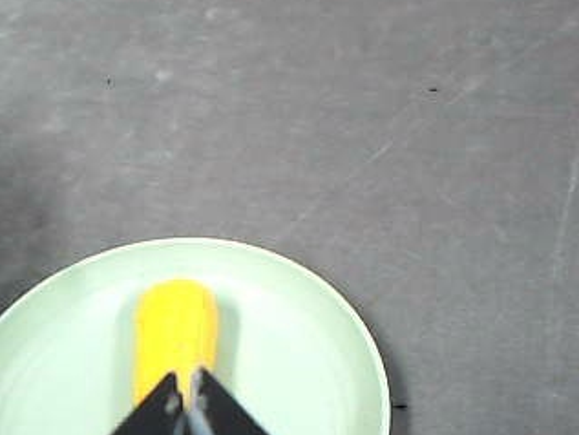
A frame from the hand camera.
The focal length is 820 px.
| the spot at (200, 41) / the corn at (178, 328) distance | 30.4 centimetres |
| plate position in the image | (28, 410) |
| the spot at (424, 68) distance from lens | 56.9 centimetres |
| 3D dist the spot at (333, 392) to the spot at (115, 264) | 13.1 centimetres |
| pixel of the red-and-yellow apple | no red-and-yellow apple in this image |
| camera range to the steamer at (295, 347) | steamer not found |
